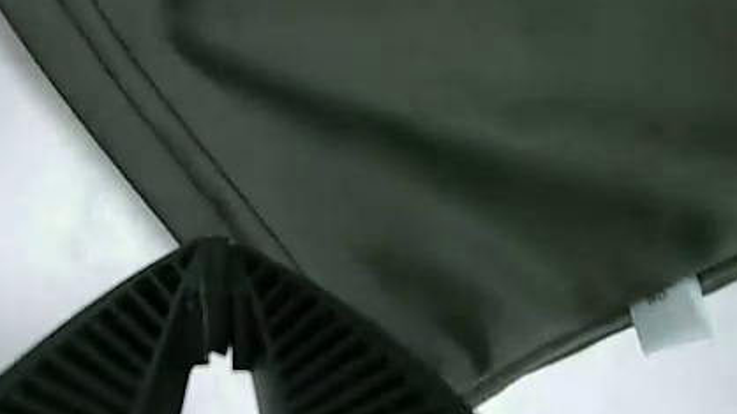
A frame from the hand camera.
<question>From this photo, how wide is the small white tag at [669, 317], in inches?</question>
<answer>about 0.7 in</answer>
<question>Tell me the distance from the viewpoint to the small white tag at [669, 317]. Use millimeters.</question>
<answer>about 202 mm</answer>
